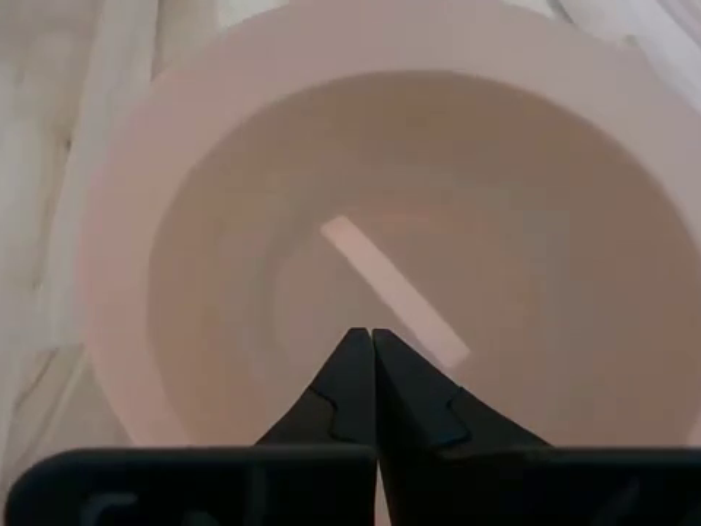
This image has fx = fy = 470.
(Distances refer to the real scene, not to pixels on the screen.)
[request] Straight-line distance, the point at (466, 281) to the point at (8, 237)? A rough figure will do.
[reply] 9 inches.
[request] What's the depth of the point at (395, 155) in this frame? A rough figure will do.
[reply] 8 inches.
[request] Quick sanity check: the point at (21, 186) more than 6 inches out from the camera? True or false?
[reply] True.
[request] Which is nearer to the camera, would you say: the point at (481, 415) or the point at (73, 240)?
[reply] The point at (481, 415).
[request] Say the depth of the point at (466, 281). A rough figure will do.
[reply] 8 inches.
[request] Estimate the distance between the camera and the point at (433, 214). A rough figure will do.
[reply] 8 inches.
